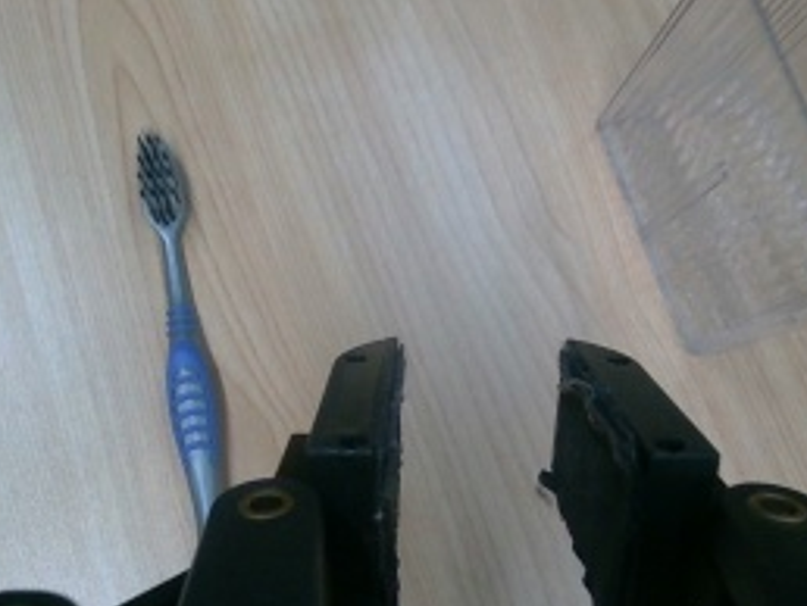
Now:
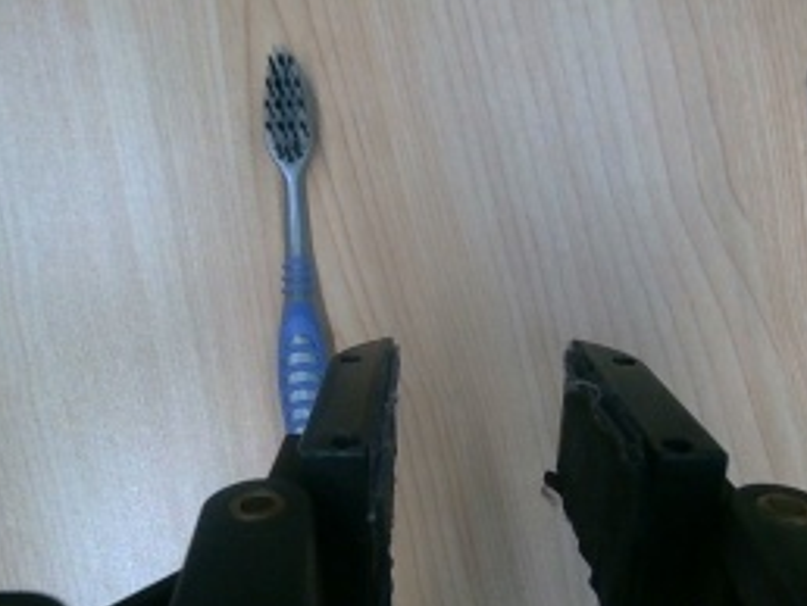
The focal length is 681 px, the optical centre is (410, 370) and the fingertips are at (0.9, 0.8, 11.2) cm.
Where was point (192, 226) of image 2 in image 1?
[81, 289]
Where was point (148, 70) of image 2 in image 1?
[33, 161]
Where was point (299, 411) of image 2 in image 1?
[190, 436]
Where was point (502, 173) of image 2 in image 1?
[354, 219]
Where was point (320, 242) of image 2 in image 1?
[199, 291]
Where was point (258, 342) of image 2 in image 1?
[149, 383]
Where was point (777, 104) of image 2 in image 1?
[576, 147]
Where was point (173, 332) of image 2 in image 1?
[69, 383]
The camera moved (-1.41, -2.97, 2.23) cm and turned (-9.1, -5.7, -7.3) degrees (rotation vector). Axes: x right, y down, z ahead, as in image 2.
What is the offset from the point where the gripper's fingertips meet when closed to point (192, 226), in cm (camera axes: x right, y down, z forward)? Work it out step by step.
Same point in image 1: (81, 289)
Lens distortion: small
Without the rotation = (81, 289) rotated by (9.1, 5.7, 7.3) degrees = (170, 145)
Disparity in y = 145 − 226 = -81 px
Pixels from centre = 145 − 370 = -225 px
Depth = (focal length × move down − pixels from centre × move ahead) / disparity = (681 × (-2.97) − (-225) × 2.23) / (-81) = (-2022.57 − (-501.75)) / (-81) = -1520.82 / (-81) = 18.8 cm
Right of the camera = (x − centre x) × depth / focal length = (192 − 410) × 18.8 / 681 = -6.0 cm
Down from the camera = (y − centre y) × depth / focal length = (226 − 370) × 18.8 / 681 = -4.0 cm
From the fingertips = (right, down, depth) − fingertips = (-6.0, -4.0, 18.8) − (0.9, 0.8, 11.2) = (-6.9, -4.8, 7.6) cm
Between the fingers? no
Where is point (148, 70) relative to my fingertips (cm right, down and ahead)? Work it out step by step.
Same point in image 1: (33, 161)
Lens distortion: small
Without the rotation = (33, 161) rotated by (9.1, 5.7, 7.3) degrees = (131, 5)
Disparity in y = 5 − 70 = -65 px
Pixels from centre = 5 − 370 = -365 px
Depth = (focal length × move down − pixels from centre × move ahead) / disparity = (681 × (-2.97) − (-365) × 2.23) / (-65) = (-2022.57 − (-813.95)) / (-65) = -1208.62 / (-65) = 18.6 cm
Right of the camera = (x − centre x) × depth / focal length = (148 − 410) × 18.6 / 681 = -7.2 cm
Down from the camera = (y − centre y) × depth / focal length = (70 − 370) × 18.6 / 681 = -8.2 cm
From the fingertips = (right, down, depth) − fingertips = (-7.2, -8.2, 18.6) − (0.9, 0.8, 11.2) = (-8.1, -9.0, 7.4) cm
Between the fingers? no
